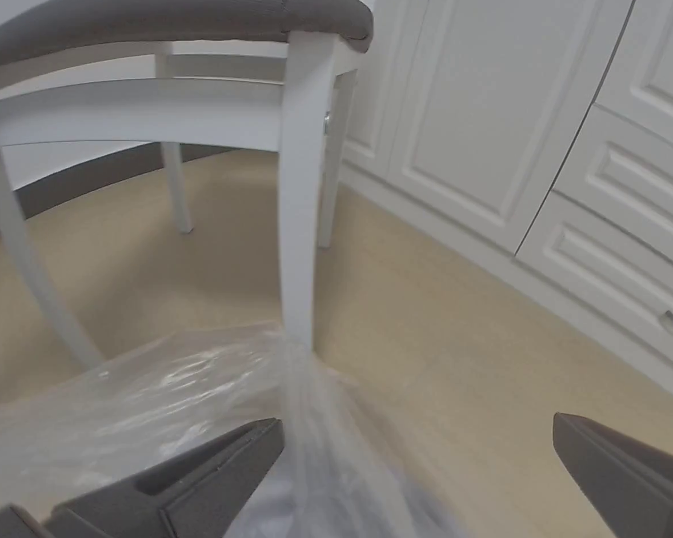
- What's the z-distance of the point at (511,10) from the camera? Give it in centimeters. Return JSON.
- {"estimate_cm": 38.0}
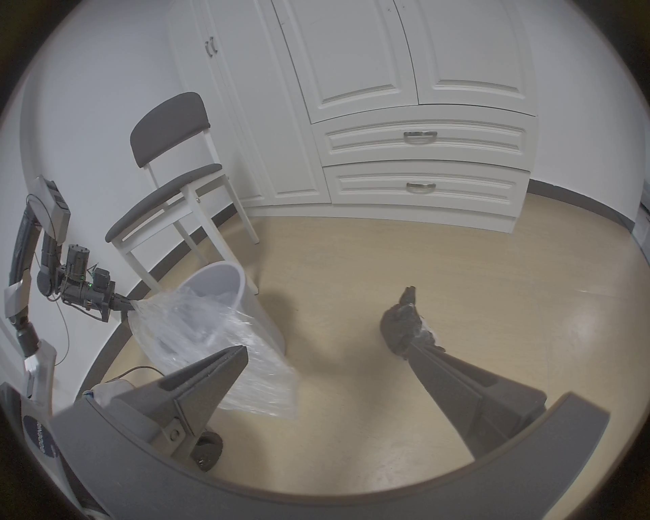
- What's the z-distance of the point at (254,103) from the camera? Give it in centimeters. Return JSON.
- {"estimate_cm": 59.3}
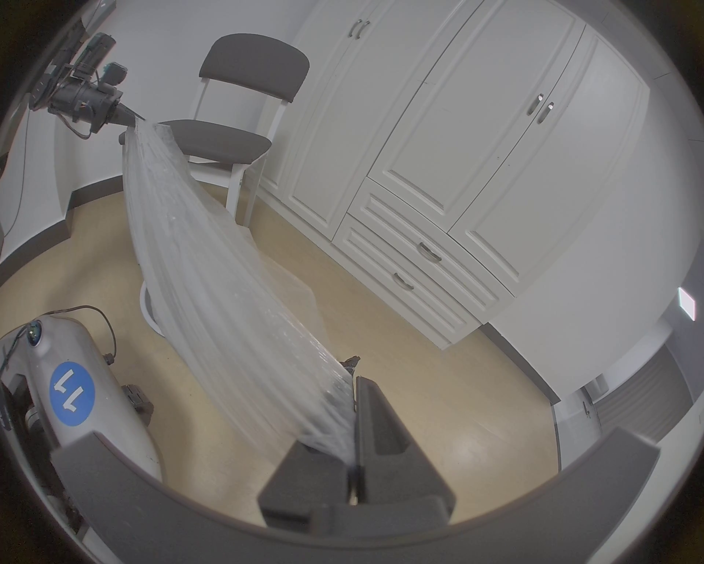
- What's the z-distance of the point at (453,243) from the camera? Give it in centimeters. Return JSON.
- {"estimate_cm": 67.8}
